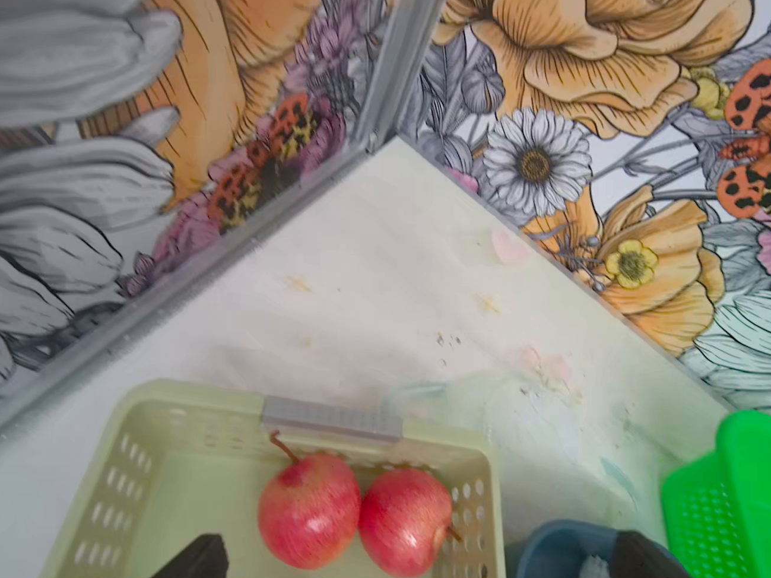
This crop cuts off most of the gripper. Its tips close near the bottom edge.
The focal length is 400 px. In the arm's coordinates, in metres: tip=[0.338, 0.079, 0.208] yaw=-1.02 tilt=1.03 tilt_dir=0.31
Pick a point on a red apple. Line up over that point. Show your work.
Red apple: at (311, 500)
Going straight down, the gripper lands at: (316, 567)
Error right in the image ~ -0.010 m
Error up in the image ~ 0.031 m
Image right, in the arm's axes = (cos(yaw), sin(yaw)) = (cos(-1.02), sin(-1.02)) = (0.523, -0.852)
Image up, in the arm's axes = (-sin(yaw), cos(yaw)) = (0.852, 0.523)
Move = error right * image right + error up * image up = -0.010 * (0.523, -0.852) + 0.031 * (0.852, 0.523) = (0.021, 0.025) m
Goal = tip + move = (0.338, 0.079) + (0.021, 0.025) = (0.359, 0.104) m
Length of the move = sqrt(0.021**2 + 0.025**2) = 0.033 m
Lined up before the move (within 0.02 m)? 0.033 >= 0.02, so no
